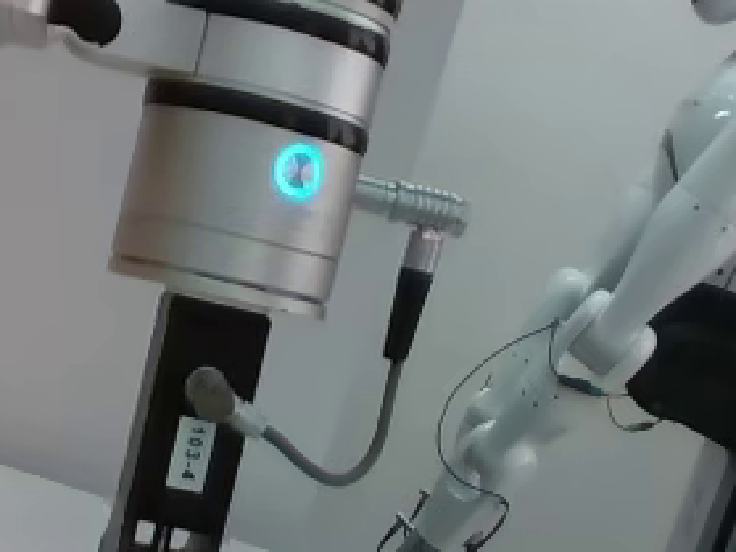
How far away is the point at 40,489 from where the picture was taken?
0.746 meters

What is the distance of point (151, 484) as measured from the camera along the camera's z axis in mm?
373

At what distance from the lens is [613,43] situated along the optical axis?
2440mm

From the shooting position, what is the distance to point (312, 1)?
35.5 cm

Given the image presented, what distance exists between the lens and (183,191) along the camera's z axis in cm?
35.9

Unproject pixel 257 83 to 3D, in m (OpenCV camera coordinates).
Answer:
(-0.024, -0.042, 0.356)

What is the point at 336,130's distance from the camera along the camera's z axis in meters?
0.365

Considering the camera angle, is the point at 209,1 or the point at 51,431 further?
the point at 51,431

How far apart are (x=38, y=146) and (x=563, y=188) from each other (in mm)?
1738

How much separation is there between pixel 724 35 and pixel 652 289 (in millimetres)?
725

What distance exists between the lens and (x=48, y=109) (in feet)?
2.596

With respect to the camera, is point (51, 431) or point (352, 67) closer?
point (352, 67)

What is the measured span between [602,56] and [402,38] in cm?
170.6

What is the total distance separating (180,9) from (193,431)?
96 millimetres

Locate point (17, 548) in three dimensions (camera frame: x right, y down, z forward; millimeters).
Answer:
(-145, 112, 651)

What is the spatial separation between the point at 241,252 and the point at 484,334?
7.062ft

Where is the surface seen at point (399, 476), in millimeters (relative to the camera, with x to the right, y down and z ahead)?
(51, 315, 2515)

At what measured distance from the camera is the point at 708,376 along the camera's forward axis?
1.953 meters

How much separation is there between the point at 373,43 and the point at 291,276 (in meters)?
0.056

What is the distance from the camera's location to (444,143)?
2.467 metres
